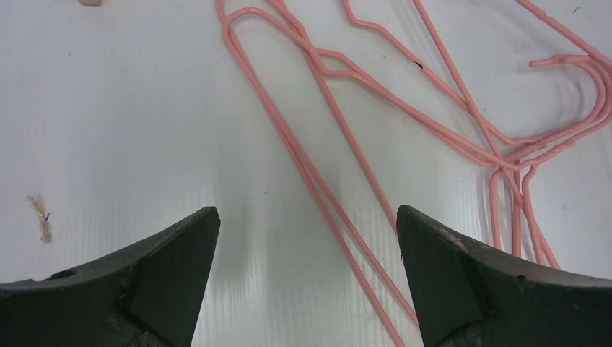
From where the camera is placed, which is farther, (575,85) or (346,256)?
(575,85)

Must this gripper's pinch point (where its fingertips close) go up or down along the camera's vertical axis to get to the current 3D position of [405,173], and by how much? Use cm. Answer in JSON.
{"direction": "up", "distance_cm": 2.0}

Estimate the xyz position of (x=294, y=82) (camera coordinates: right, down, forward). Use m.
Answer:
(-0.012, -0.063, 0.214)

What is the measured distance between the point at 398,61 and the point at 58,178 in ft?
0.78

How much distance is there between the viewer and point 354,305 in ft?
0.66

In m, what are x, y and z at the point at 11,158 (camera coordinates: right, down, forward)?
(-0.184, -0.010, 0.190)

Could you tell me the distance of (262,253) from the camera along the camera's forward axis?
7.79 inches

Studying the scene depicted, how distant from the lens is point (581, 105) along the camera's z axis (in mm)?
236

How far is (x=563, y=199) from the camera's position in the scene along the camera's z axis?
224 mm

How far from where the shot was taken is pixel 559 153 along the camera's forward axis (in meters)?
0.23

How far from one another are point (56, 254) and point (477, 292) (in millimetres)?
223

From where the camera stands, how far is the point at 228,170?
0.20 metres

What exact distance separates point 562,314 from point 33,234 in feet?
0.81

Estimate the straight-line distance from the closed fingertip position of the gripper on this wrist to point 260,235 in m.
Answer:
0.06

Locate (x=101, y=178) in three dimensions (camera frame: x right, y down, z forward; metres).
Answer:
(-0.131, 0.002, 0.193)

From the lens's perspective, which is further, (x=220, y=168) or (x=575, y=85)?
(x=575, y=85)

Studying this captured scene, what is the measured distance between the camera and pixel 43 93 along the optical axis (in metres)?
0.20

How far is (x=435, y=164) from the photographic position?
0.22 meters

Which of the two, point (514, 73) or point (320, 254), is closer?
point (320, 254)

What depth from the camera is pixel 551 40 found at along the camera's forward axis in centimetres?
24.0

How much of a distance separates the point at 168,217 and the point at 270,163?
0.07 metres

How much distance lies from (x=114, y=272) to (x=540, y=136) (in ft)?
0.89

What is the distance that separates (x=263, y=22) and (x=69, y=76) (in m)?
0.13

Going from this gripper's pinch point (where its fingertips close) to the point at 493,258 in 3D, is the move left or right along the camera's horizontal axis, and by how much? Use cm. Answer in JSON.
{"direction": "right", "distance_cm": 5.2}

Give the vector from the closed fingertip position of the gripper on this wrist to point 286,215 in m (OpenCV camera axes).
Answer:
(-0.014, 0.008, 0.053)
